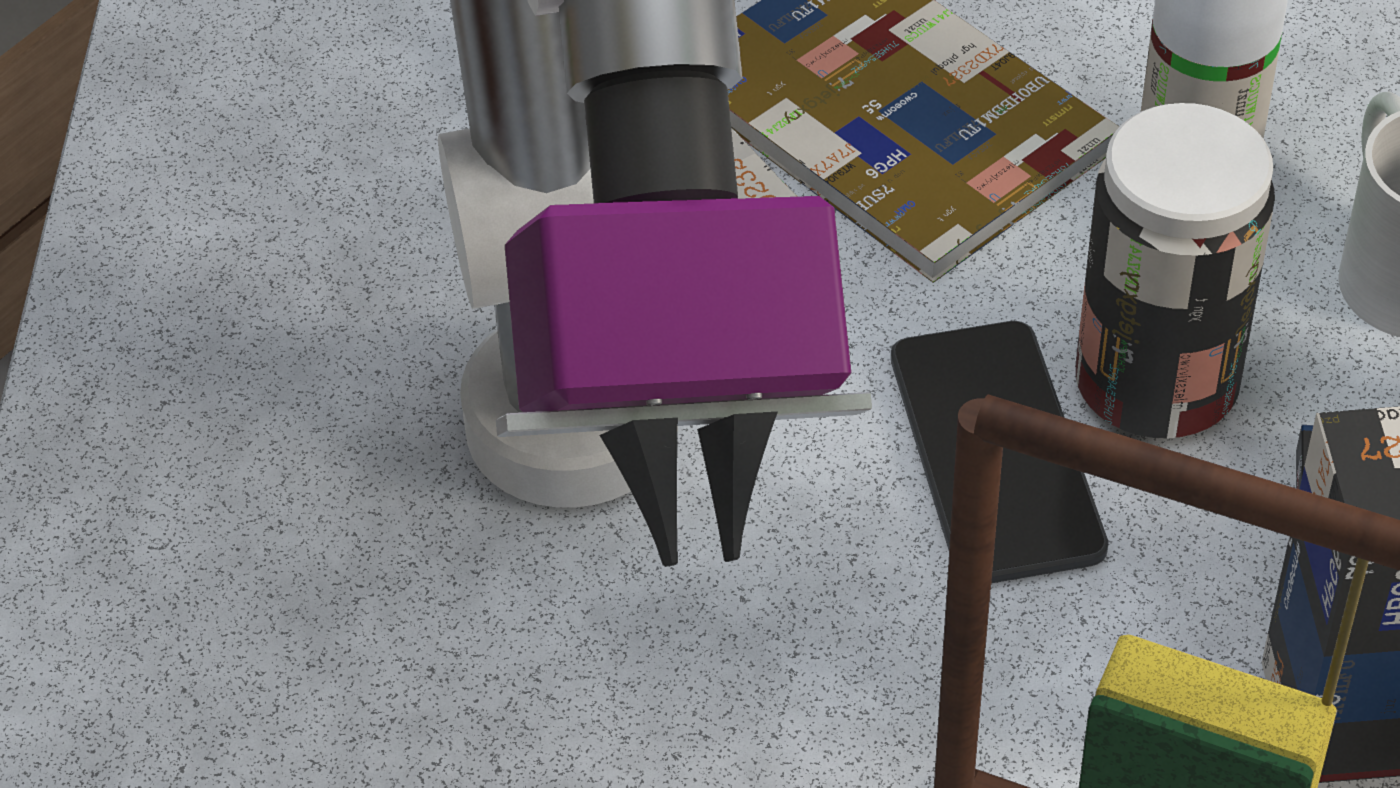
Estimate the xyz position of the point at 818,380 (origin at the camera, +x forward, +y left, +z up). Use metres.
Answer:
(0.902, -0.038, 0.004)

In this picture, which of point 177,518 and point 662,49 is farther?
point 177,518

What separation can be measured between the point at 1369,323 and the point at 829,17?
1.068 ft

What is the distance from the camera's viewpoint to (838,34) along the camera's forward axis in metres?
1.449

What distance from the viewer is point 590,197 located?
115.3 cm

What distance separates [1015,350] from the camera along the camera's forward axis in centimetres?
131.5

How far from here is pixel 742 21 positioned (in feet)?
4.780

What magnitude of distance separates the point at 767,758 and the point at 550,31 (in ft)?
1.052

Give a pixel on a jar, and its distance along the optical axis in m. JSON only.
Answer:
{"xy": [1173, 269], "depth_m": 1.195}

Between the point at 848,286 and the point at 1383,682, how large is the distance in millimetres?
357

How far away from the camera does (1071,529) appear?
1247 millimetres

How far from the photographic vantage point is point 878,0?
4.804 ft

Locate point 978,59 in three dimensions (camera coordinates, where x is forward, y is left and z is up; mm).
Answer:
(1433, -143, 172)

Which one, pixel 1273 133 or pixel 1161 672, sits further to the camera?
pixel 1273 133

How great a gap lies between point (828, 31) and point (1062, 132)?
0.455 feet

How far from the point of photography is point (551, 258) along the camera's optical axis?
87.7cm

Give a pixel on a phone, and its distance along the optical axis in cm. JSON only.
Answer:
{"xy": [1031, 489], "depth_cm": 126.2}

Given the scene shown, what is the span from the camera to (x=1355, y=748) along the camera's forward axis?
1149 mm

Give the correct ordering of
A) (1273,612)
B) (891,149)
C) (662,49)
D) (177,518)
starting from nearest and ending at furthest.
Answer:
(662,49), (1273,612), (177,518), (891,149)
